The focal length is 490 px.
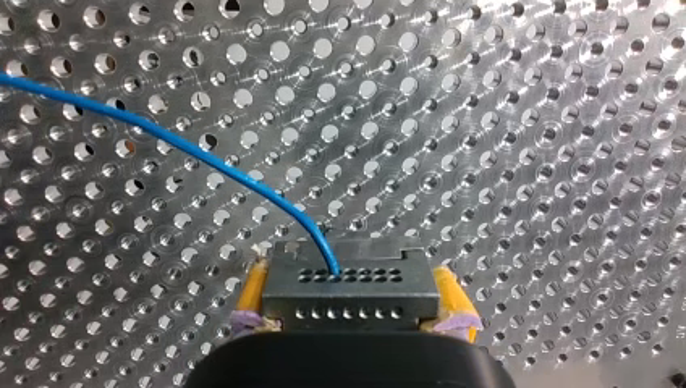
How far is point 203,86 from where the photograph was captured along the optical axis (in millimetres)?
231

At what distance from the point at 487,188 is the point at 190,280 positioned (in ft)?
0.55

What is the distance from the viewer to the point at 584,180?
0.851 feet

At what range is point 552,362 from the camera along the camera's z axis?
302 mm

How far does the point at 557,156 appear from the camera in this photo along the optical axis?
0.833 feet

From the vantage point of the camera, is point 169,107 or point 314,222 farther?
point 314,222

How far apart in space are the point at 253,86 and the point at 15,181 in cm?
12.8

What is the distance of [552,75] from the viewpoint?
0.24 metres

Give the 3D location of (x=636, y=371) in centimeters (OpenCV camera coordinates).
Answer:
(18.4, 10.3, 30.8)

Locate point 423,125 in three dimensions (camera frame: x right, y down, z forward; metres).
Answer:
(0.039, -0.041, 0.244)

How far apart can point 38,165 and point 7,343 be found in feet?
0.36

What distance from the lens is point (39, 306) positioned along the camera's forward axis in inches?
10.51

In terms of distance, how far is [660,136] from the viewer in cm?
25.3

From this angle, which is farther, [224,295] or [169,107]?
[224,295]

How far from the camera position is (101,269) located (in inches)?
10.29

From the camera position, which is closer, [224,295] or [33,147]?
[33,147]

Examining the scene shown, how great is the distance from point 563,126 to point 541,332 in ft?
0.41

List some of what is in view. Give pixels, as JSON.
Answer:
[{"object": "blue cable", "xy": [162, 134]}, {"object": "dark connector", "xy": [343, 291]}]
